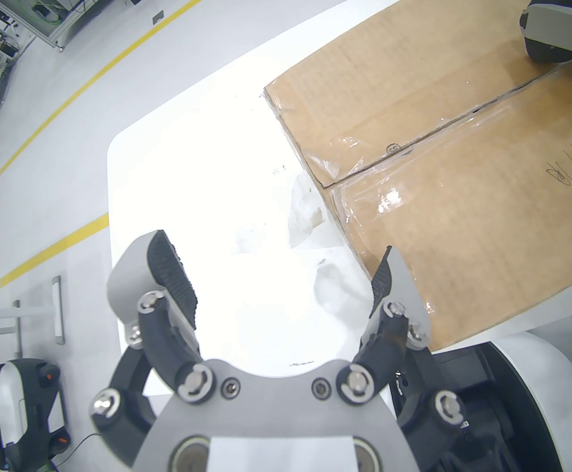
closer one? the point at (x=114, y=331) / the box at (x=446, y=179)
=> the box at (x=446, y=179)
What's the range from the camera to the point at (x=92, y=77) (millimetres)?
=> 1719 mm
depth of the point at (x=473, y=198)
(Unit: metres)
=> 0.128 m
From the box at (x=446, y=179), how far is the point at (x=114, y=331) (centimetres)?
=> 162.2 cm
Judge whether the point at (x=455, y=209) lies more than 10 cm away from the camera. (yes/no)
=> yes
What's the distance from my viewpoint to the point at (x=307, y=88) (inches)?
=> 7.1 in
